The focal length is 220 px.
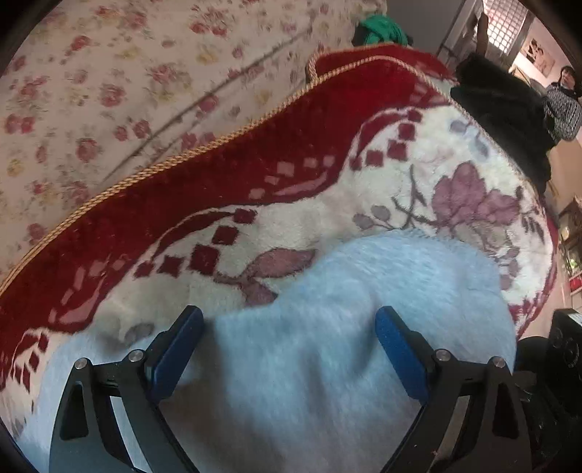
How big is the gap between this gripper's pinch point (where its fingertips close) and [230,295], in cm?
5.4

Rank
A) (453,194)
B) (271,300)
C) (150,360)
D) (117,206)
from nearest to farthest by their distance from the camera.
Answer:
(150,360) < (271,300) < (117,206) < (453,194)

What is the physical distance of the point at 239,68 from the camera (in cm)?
21.2

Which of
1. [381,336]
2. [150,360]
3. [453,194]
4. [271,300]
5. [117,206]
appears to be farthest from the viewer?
[453,194]

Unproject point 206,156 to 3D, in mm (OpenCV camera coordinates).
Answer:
(-100, -107, 243)

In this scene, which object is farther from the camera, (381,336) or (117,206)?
(117,206)

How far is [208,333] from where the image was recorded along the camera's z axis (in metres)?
0.116

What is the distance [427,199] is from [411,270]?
162 mm

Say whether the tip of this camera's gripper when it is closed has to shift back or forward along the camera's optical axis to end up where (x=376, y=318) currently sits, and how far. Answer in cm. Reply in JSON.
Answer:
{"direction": "back", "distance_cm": 2.1}

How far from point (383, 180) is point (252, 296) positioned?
0.207 meters

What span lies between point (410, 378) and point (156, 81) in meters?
0.317

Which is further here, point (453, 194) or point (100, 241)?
point (453, 194)

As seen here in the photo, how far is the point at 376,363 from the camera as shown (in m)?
0.099

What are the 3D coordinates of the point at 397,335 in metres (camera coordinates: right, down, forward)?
(0.049, 0.041, 0.086)

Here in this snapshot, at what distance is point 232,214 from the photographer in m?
0.210

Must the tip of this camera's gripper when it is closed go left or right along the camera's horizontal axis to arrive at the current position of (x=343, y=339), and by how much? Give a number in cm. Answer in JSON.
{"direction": "right", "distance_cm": 2.8}

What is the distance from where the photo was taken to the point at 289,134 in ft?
0.896

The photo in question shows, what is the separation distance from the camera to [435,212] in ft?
0.755

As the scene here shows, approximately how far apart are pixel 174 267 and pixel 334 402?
0.155 m

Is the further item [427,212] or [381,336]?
[427,212]

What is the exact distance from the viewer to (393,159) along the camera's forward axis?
0.243 metres

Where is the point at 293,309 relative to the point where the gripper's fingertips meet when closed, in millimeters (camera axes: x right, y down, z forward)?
(3, 1, -11)

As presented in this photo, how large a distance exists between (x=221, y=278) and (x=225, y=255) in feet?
0.070

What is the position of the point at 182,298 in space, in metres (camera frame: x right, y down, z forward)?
(-0.082, 0.042, 0.154)

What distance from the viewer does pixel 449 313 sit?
0.099 metres

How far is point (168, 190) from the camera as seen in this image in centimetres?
21.7

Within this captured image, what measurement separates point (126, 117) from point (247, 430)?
28.2 centimetres
